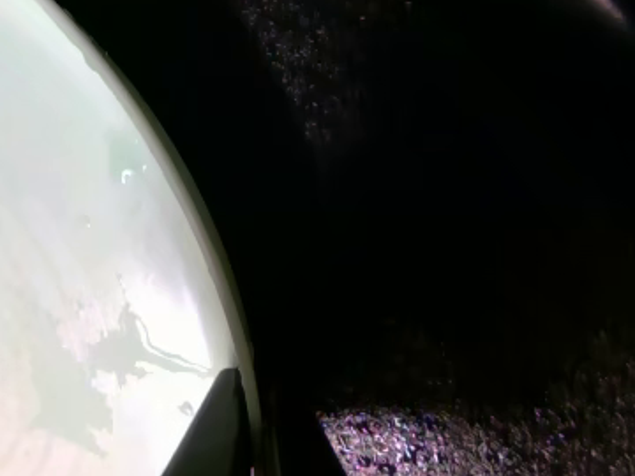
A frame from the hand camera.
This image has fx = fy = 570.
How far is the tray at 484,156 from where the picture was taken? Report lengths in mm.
84
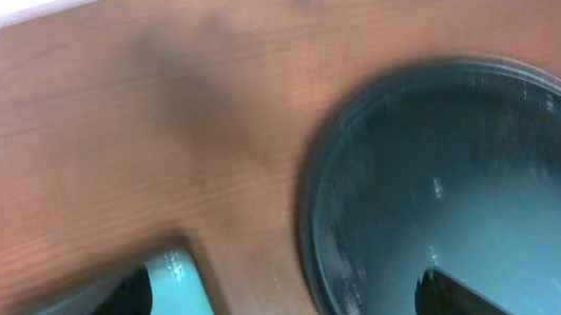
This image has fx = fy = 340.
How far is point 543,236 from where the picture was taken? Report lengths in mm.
326
